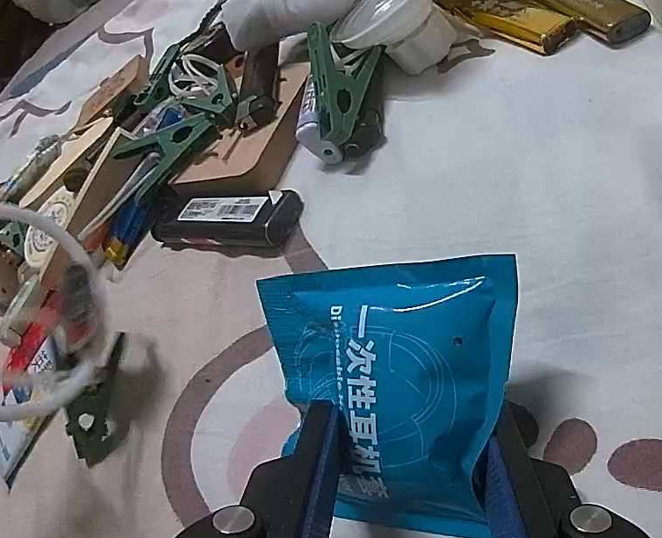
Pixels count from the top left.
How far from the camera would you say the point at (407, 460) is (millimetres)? It's about 106 mm away.
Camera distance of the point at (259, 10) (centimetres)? Approximately 23.2 cm.
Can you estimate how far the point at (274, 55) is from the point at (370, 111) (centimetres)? About 8.0 cm apart.
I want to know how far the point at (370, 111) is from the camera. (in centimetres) About 20.1 cm from the camera.
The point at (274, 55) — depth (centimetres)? 25.1 cm.
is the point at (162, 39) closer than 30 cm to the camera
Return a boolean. False
